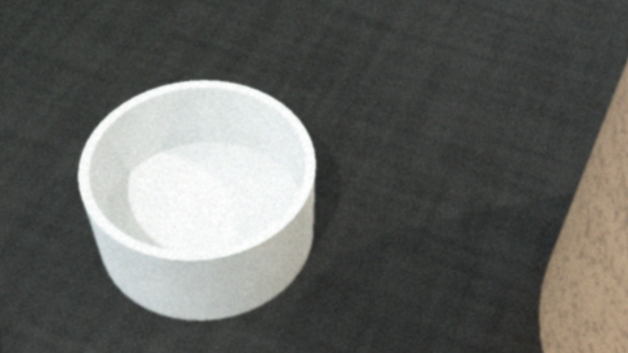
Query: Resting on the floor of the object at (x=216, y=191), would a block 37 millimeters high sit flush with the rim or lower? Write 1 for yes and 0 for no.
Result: 0
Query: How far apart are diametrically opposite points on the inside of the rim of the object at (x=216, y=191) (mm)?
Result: 59 millimeters
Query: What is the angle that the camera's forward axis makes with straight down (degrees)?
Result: 39°
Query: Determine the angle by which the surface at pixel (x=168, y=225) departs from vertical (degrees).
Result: 90°
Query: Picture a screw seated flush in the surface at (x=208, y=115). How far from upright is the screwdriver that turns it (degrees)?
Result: 90°
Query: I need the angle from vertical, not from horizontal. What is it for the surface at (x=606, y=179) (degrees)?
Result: 0°
